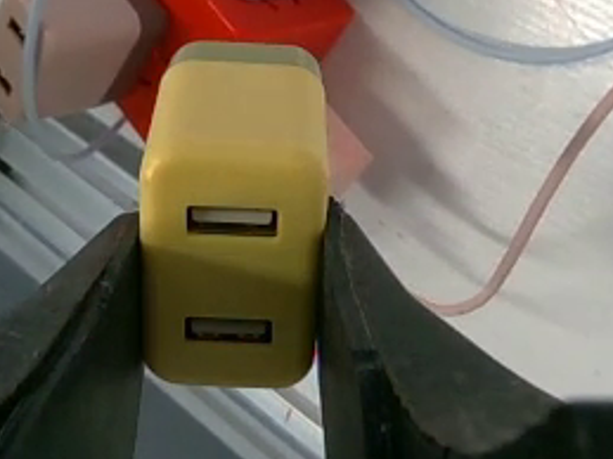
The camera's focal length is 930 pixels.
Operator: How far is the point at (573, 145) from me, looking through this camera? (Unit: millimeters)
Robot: 274 mm
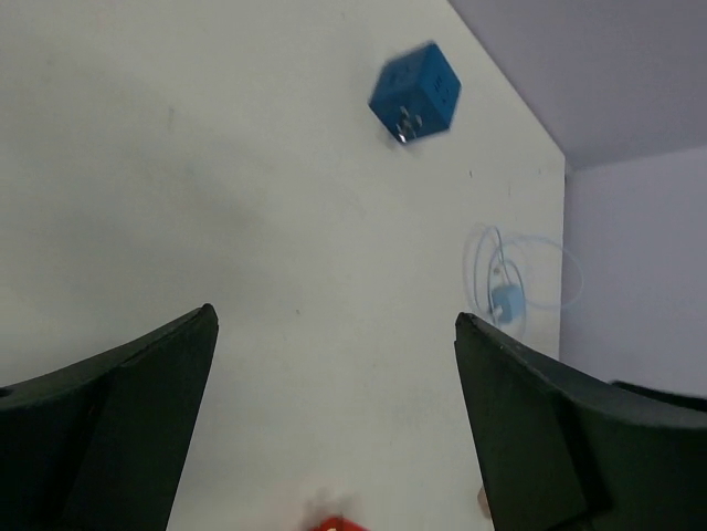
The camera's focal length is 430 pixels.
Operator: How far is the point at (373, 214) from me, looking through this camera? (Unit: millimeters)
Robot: 411 mm
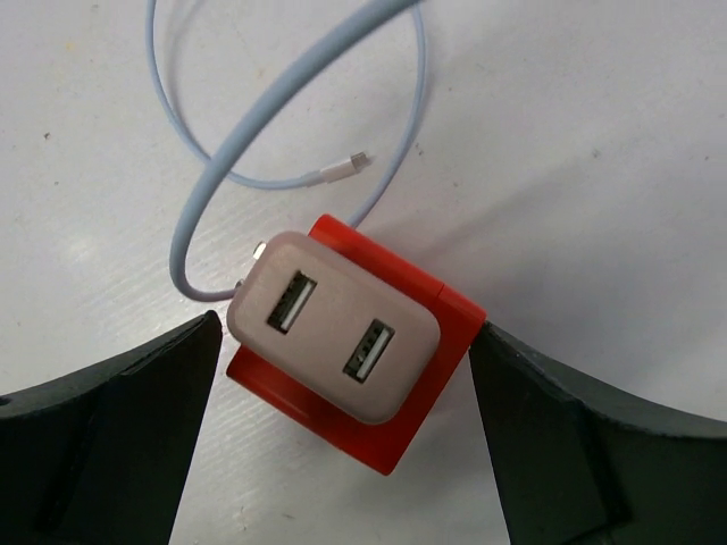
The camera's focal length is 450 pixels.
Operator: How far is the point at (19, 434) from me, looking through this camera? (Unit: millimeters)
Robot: 63 mm
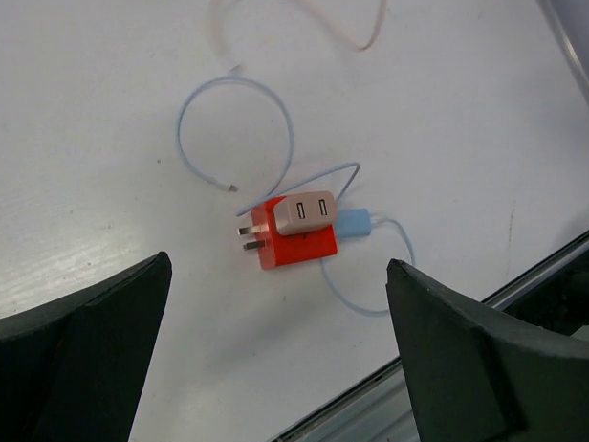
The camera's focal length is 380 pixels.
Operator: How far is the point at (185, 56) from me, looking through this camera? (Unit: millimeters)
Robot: 381 mm
